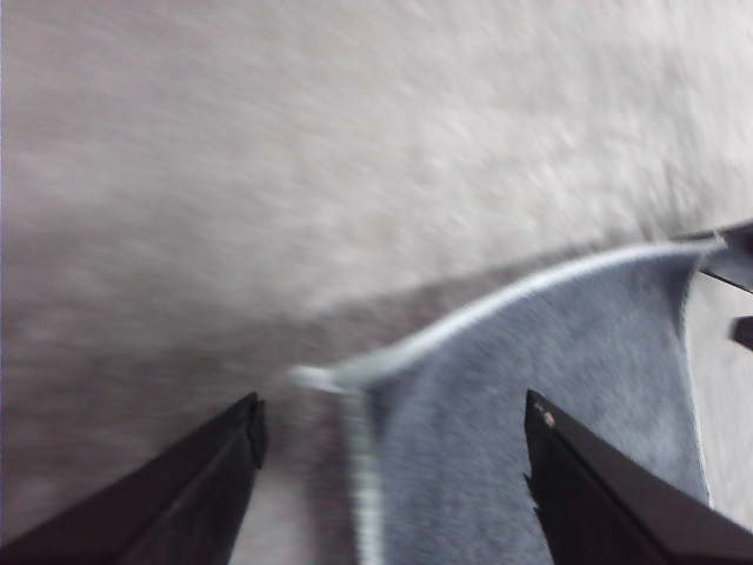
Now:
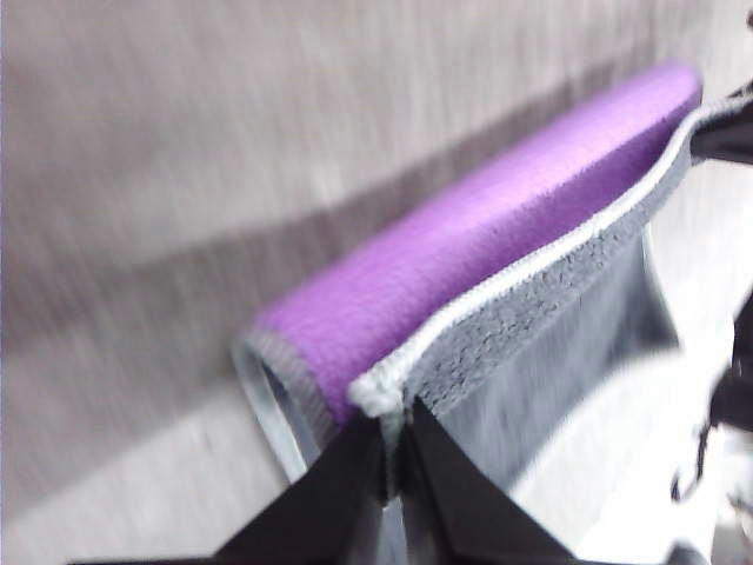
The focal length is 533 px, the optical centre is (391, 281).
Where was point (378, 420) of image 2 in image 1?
on the gripper
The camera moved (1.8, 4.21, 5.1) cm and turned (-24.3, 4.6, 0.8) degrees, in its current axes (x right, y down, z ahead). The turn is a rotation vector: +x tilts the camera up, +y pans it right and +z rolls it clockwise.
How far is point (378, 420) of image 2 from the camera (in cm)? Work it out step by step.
Same point in image 1: it moves with the camera, so can't triangulate
Depth ≈ 10.7 cm
